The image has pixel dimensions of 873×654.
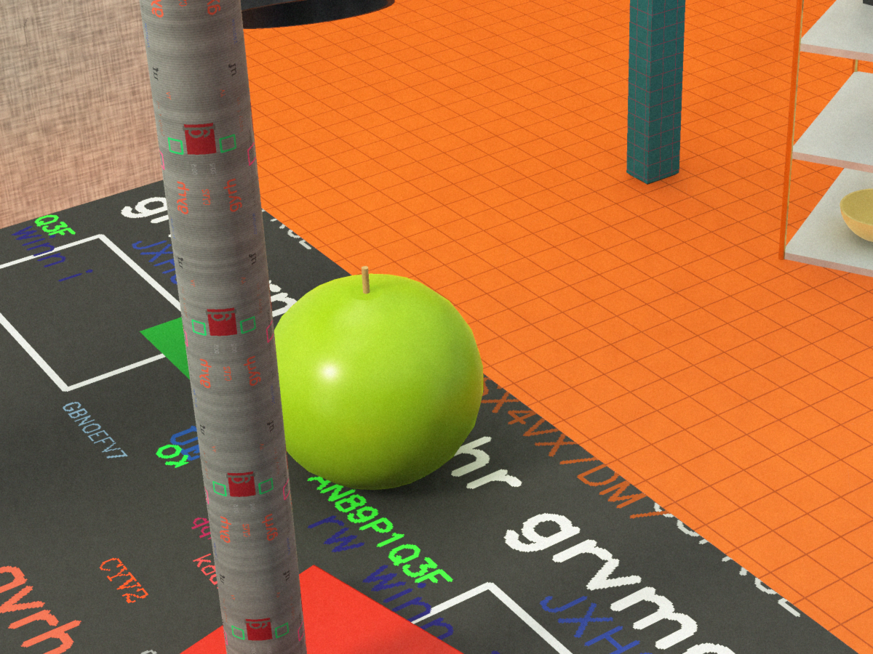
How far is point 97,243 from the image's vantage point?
83.8cm

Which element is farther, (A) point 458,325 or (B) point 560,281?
(B) point 560,281

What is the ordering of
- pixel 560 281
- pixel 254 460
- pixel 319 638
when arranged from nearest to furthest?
pixel 254 460
pixel 319 638
pixel 560 281

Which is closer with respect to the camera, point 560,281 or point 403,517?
point 403,517

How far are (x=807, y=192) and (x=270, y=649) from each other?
197.9 centimetres

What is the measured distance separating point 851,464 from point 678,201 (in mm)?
637

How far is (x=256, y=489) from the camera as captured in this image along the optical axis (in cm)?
47.1

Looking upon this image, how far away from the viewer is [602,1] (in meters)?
3.046

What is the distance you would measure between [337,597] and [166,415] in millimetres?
158

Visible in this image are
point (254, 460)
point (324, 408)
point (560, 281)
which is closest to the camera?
point (254, 460)

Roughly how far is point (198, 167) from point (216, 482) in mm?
97

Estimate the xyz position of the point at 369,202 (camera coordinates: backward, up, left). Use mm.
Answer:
(-2405, 174, 93)

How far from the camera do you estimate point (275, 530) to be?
0.481m

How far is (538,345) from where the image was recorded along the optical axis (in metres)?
2.061

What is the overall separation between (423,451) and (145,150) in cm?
41.3

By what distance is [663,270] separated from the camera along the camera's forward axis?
2.206 metres

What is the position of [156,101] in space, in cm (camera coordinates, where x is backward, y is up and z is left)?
(-41.7, 5.5, 6.8)

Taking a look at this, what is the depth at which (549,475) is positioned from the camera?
0.659 metres

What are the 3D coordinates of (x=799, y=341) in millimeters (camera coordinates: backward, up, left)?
(-2045, -18, -431)

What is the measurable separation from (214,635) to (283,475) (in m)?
0.110

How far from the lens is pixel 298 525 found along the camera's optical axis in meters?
0.639

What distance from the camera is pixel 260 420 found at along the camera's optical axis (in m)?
0.462

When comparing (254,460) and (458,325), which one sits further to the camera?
(458,325)
